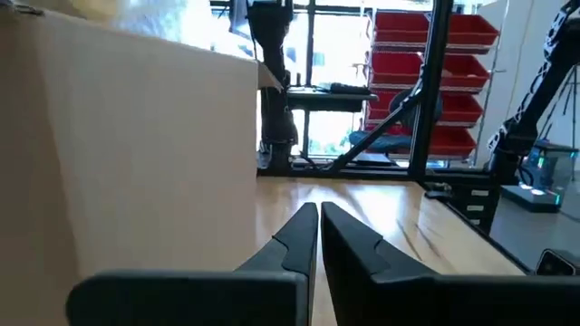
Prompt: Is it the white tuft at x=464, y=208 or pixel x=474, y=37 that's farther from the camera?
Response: no white tuft in view

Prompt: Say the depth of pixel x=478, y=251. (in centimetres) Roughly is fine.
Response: 45

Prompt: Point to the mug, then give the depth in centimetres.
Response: mug not found

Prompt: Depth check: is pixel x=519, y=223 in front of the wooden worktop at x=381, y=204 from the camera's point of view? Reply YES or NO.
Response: NO

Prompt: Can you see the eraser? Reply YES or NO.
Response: NO

